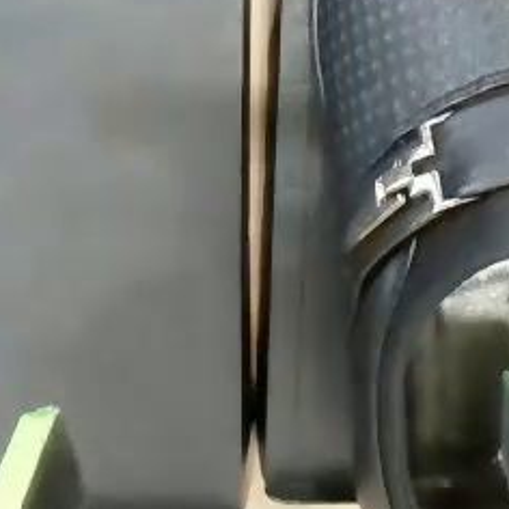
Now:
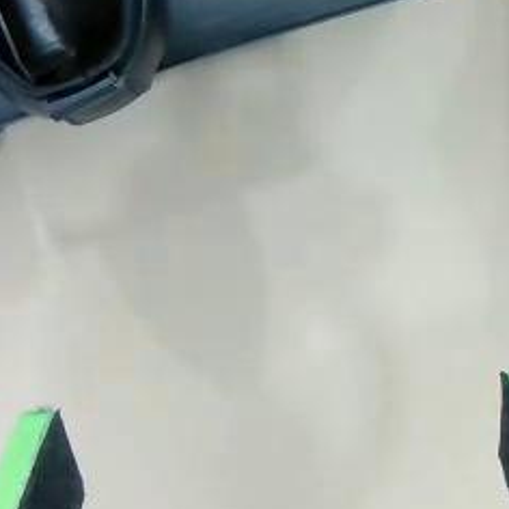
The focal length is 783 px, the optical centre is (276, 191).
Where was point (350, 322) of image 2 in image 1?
out of view
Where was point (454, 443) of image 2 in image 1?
out of view
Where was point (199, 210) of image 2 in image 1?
out of view
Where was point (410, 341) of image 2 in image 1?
out of view
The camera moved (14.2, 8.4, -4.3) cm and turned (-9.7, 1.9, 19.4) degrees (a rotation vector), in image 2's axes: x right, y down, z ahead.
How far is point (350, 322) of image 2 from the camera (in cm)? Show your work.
In image 1: out of view, so can't triangulate
Depth by eye ≈ 39.8 cm
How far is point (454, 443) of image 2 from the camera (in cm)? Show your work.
In image 1: out of view, so can't triangulate
Depth by eye ≈ 40.8 cm
